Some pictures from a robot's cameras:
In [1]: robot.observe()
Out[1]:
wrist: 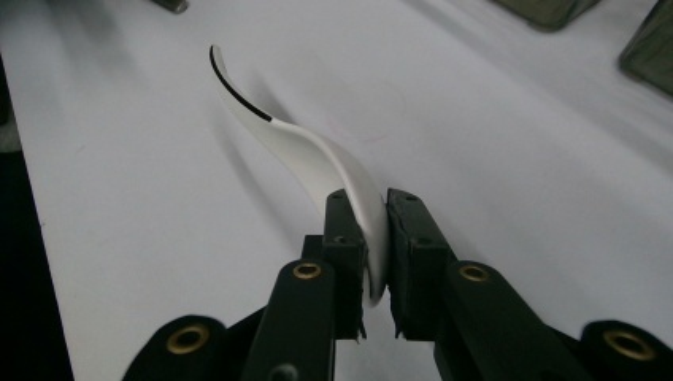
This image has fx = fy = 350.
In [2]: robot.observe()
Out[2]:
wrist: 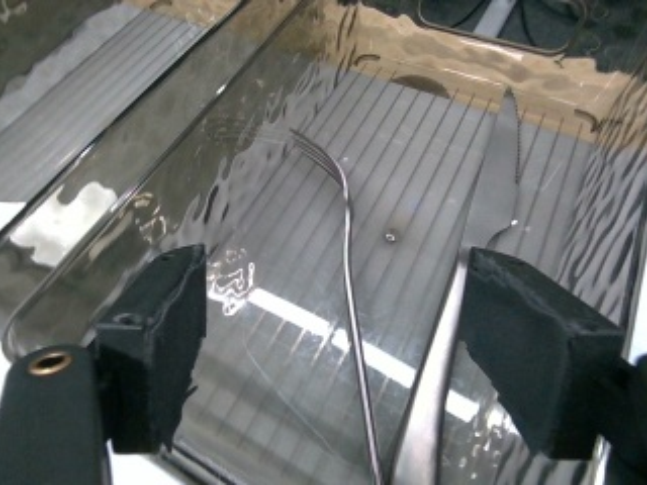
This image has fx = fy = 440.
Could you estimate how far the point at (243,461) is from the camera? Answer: It's 17.2 centimeters away.
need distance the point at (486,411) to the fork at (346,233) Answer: ~9.9 centimeters
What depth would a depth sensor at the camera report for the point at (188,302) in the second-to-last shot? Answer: Maybe 14.4 centimeters.
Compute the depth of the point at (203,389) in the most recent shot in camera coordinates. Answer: Estimated at 18.6 centimeters.
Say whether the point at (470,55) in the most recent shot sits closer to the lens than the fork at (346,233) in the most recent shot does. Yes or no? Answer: No.
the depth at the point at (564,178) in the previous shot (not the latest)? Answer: Around 13.7 centimeters.
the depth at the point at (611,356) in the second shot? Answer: I'd say 6.9 centimeters.
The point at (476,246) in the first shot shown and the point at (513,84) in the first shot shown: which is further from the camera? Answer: The point at (513,84) in the first shot shown is deeper.
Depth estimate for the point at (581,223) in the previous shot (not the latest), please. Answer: Roughly 12.9 centimeters.
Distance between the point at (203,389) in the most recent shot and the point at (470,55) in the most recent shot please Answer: 23.6 centimeters or so.
